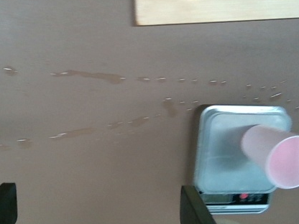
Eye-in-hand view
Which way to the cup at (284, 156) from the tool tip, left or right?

In this image, the cup at (284, 156) sits on the gripper's right.

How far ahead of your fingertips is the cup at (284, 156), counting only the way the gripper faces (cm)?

Moving straight along its axis, the tool tip reaches the level of the cup at (284, 156) after 20.2cm.

